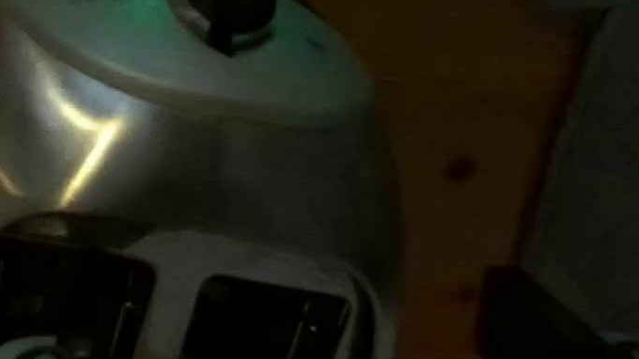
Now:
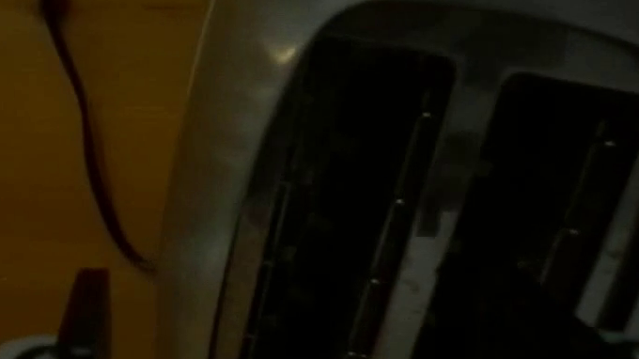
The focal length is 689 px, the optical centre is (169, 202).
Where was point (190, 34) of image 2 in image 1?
out of view
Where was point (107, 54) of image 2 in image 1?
out of view
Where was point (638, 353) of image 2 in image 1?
on the gripper
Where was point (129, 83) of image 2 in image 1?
out of view
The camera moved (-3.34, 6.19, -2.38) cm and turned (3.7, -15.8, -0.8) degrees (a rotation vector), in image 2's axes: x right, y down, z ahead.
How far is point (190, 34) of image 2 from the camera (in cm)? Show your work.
In image 1: out of view, so can't triangulate
Estimated depth ≈ 35.6 cm
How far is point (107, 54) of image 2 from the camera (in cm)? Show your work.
In image 1: out of view, so can't triangulate
Estimated depth ≈ 36.5 cm
